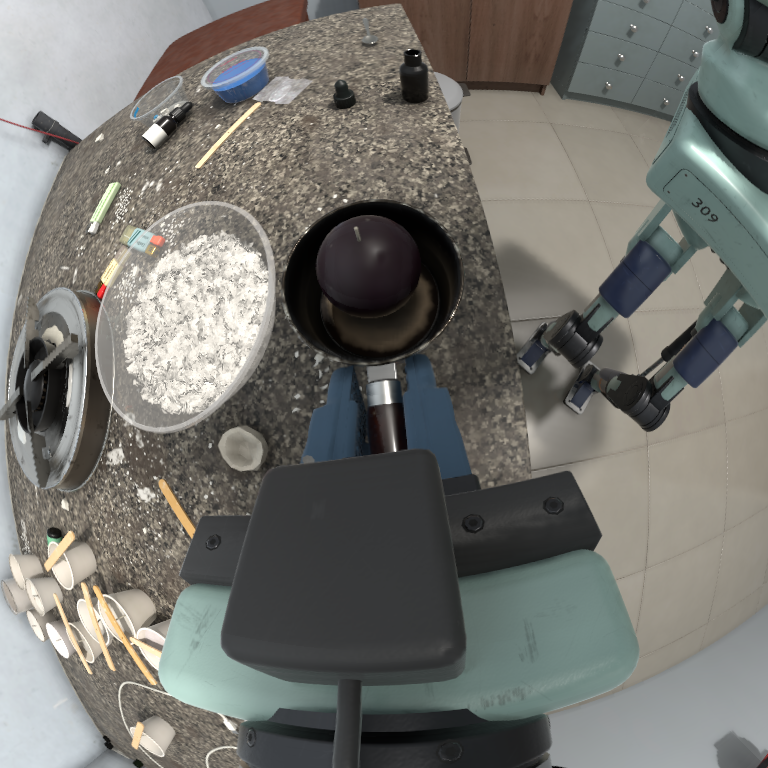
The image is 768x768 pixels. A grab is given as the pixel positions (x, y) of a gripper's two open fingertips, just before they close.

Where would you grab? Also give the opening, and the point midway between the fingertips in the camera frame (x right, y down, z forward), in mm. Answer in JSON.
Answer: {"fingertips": [[328, 104], [362, 95]], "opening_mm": 37, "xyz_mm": [-41, -297, 266]}

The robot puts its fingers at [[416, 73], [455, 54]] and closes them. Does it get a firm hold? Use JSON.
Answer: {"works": false, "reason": "finger_hits_object"}

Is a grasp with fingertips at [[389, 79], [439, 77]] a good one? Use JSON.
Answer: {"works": true}

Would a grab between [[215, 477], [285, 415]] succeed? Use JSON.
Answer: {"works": true}

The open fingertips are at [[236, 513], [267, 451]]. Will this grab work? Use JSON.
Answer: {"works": false, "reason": "finger_hits_object"}

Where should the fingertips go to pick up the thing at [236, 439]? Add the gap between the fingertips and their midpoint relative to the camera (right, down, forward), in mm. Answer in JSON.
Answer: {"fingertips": [[243, 412], [253, 484]], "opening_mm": 55, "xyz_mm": [-101, 48, 237]}

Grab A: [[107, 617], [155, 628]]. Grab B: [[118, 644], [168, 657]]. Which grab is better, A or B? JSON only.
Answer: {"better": "B", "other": "blocked"}

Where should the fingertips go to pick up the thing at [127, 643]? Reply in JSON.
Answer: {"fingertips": [[109, 569], [133, 637]]}

